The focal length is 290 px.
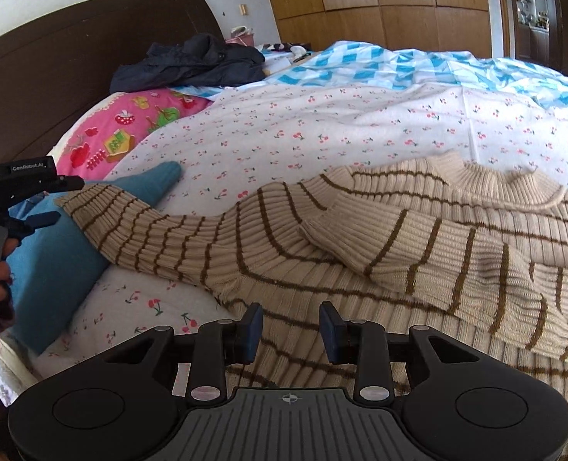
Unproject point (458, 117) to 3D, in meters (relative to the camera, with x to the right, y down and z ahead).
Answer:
(0.259, -0.172, 0.349)

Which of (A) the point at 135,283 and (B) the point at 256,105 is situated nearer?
(A) the point at 135,283

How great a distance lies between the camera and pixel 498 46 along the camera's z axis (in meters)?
1.491

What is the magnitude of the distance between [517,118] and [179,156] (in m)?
0.548

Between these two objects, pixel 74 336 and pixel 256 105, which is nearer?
pixel 74 336

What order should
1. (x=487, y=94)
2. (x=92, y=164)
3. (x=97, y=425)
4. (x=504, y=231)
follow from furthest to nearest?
(x=92, y=164), (x=487, y=94), (x=504, y=231), (x=97, y=425)

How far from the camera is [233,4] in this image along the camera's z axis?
1481 mm

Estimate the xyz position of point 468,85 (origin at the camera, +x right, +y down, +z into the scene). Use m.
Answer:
(0.386, -0.313, 0.462)

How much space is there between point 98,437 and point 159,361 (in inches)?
1.23

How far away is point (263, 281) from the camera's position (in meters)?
0.209

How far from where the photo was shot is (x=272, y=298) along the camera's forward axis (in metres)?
0.200

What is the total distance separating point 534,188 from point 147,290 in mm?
381

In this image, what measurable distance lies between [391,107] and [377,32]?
1.951 m

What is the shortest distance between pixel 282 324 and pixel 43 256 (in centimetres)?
26.5

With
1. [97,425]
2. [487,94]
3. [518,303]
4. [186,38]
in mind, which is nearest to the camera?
[97,425]

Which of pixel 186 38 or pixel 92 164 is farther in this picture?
pixel 186 38

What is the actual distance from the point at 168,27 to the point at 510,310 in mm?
1393

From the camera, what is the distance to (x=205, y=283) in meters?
0.213

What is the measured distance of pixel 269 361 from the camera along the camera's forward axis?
6.48 inches

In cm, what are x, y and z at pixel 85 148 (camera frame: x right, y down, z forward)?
(-41.6, -17.6, 48.2)

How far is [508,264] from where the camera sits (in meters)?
0.146

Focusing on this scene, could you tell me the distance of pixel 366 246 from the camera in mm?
202

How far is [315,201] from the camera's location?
10.97 inches
